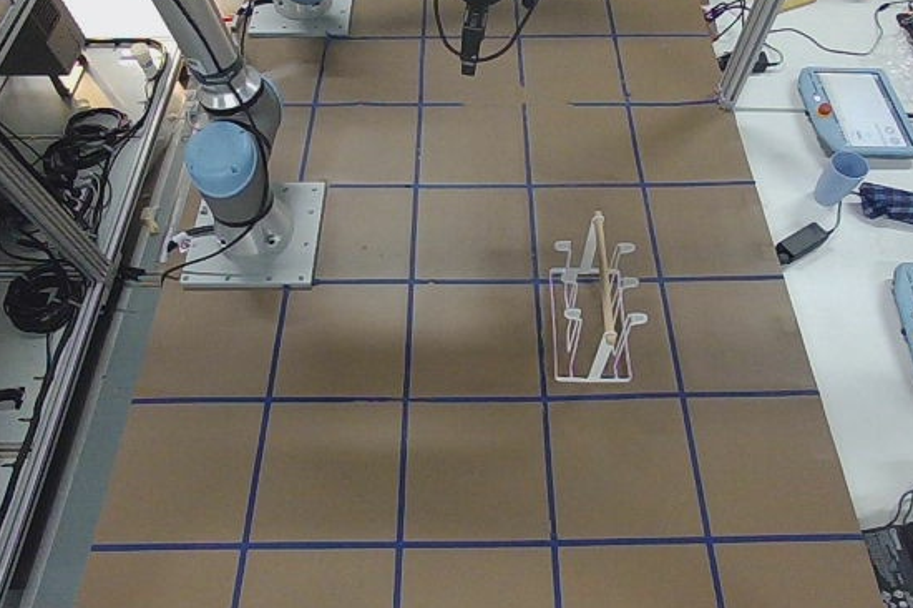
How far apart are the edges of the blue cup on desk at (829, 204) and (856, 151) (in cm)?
12.3
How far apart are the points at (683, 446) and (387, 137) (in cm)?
88.7
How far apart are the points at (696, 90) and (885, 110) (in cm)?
47.2
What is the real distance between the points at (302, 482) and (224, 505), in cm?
12.5
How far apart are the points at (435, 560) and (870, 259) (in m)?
1.084
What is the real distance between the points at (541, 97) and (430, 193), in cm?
38.3
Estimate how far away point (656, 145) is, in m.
1.349
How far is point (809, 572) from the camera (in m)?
0.919
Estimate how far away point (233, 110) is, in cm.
106.7
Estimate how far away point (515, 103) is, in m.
1.414
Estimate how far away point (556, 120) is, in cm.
139.5
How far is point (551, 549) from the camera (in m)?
0.939
